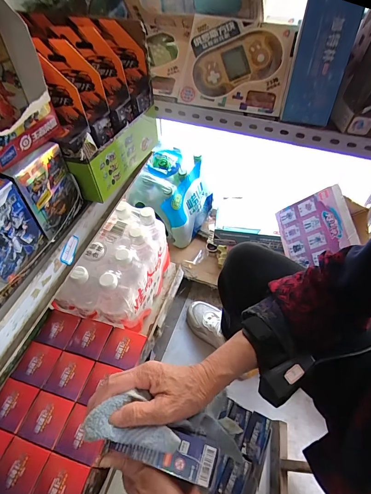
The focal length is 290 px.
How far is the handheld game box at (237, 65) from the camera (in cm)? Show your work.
Edge pixels: (186, 57), (289, 71)
True size ≈ 16.7 cm
Size in pixels = √((289 - 186)² + (71 - 57)²) = 104 px
Depth = focal length · true size / size in pixels = 290 · 16.7 / 104 = 46.6 cm
